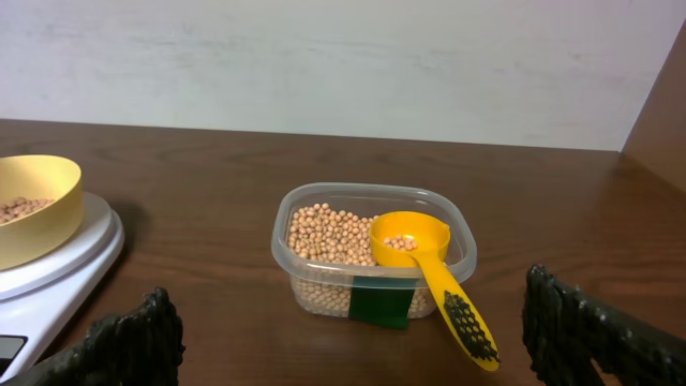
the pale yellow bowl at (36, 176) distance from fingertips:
36 cm
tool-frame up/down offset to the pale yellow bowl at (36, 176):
5 cm down
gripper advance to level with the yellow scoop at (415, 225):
20 cm
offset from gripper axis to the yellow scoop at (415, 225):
7 cm to the right / 8 cm down
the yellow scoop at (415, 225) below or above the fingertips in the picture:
above
